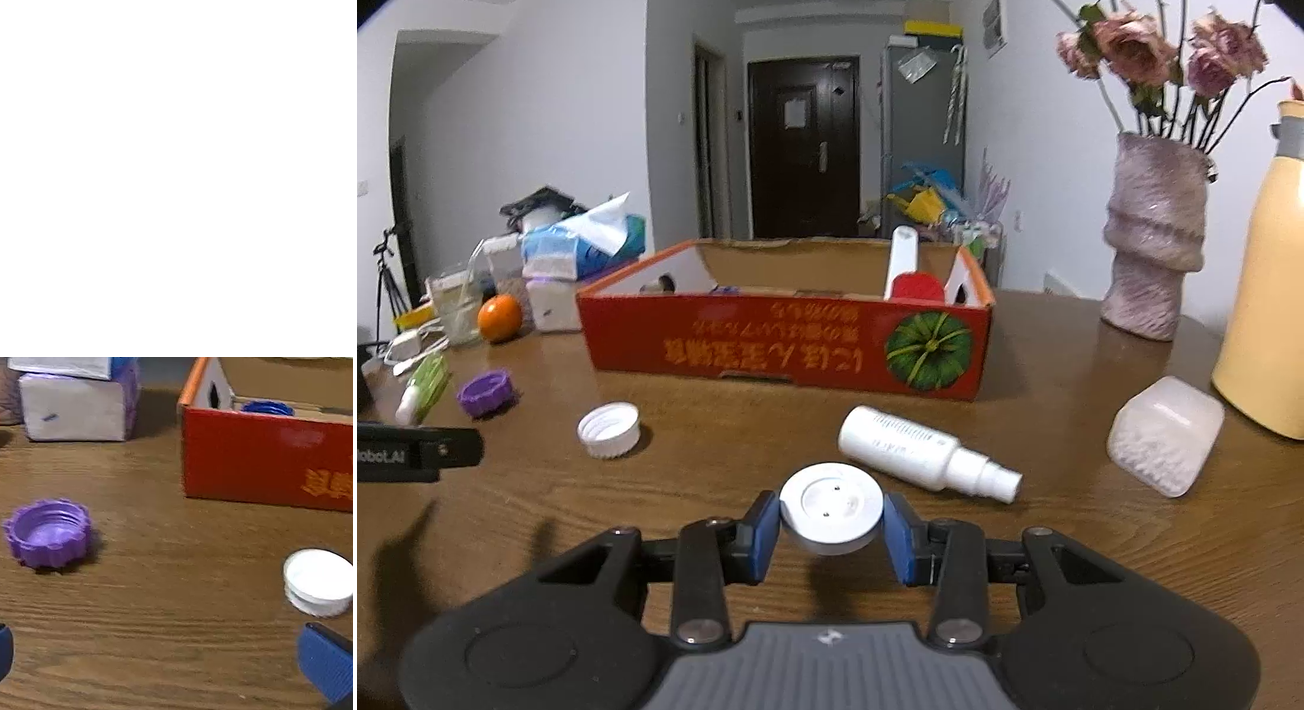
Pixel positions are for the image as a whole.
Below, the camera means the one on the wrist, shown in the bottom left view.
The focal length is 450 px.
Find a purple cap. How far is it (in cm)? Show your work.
Location: (48, 532)
Endpoints: (9, 549), (90, 519)
Size in the image = √((90 - 9)² + (549 - 519)²) = 86 px
Physical size ≈ 5.3 cm
Distance = focal length · physical size / size in the image = 450 · 5.3 / 86 = 27.7 cm
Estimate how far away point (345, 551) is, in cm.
27.3
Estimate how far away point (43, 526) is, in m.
0.282
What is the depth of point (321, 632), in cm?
12.5
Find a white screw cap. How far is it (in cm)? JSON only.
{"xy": [321, 583], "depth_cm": 22.8}
